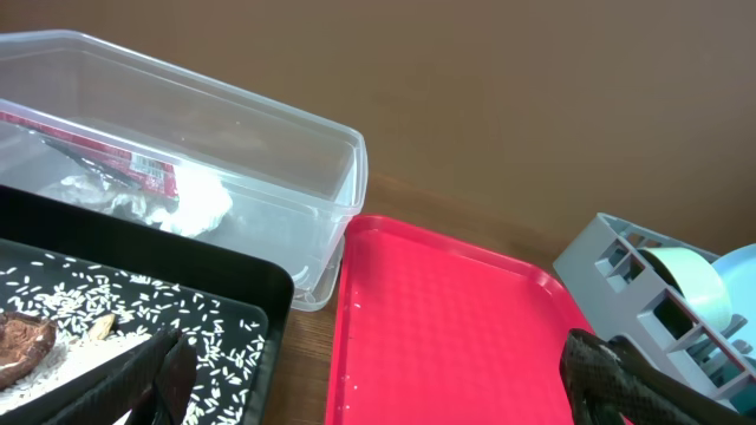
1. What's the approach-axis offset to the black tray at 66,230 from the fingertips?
Around 16.9 cm
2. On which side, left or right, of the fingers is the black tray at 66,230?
Left
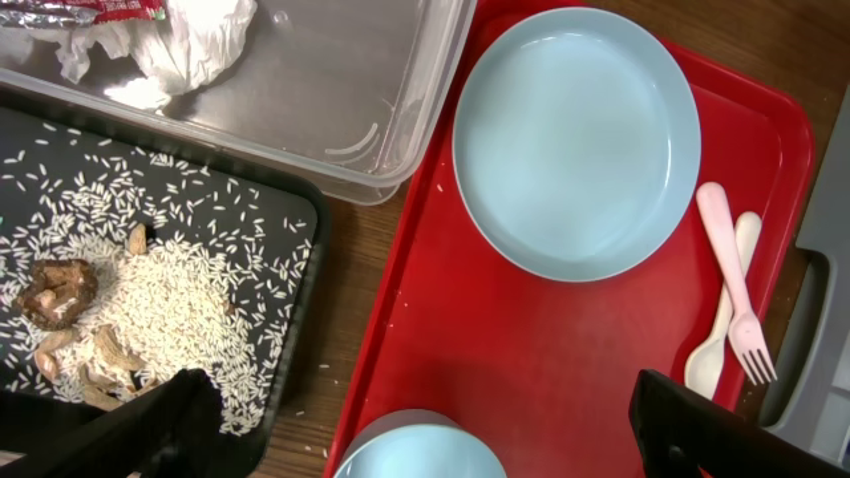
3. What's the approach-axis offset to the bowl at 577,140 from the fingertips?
Around 24.2 cm
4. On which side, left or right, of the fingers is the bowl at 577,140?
Right
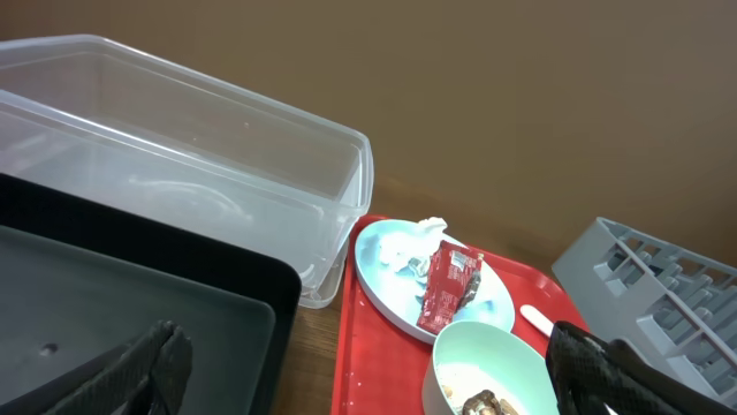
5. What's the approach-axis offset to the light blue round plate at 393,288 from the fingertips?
Around 23.8 cm
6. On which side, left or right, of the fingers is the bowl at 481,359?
Right
